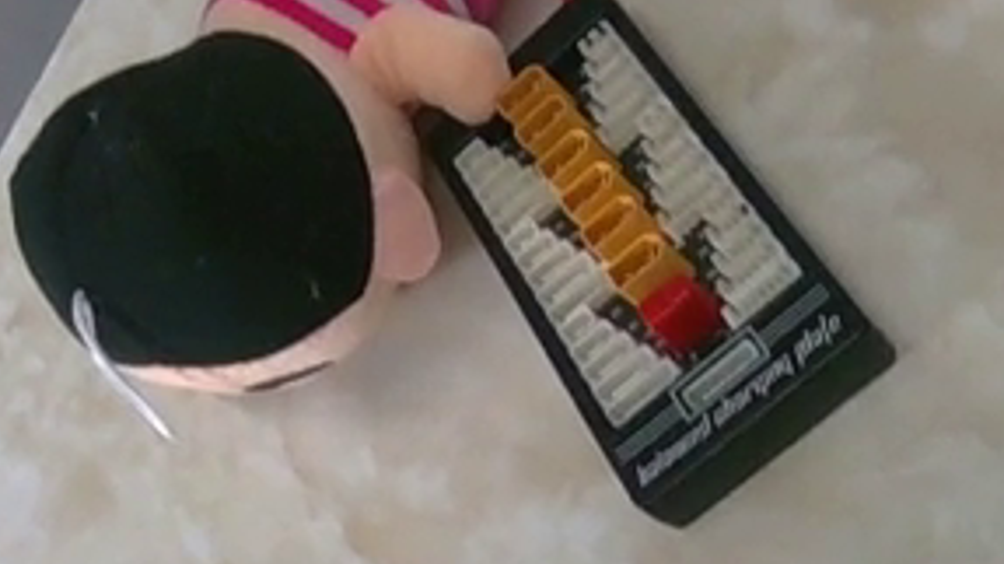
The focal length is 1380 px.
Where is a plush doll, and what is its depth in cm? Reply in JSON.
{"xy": [218, 208], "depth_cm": 33.7}
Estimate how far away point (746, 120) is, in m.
0.356
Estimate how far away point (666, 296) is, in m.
0.323
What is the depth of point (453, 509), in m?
0.373
